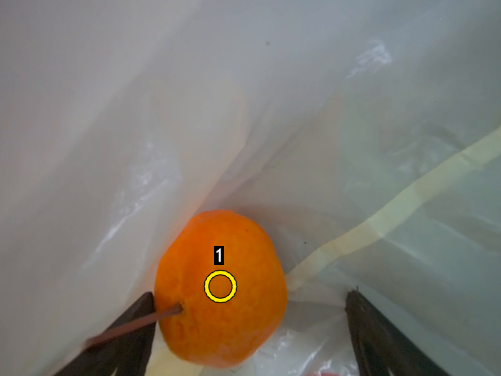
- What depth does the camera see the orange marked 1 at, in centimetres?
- 7.8 centimetres
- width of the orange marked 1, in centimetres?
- 5.4 centimetres
